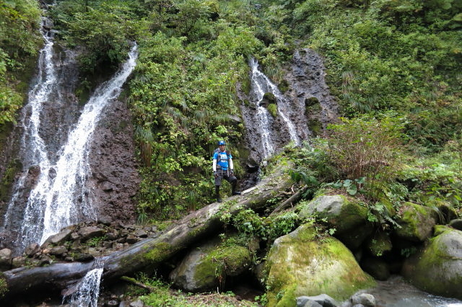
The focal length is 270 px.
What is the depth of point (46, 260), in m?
6.13
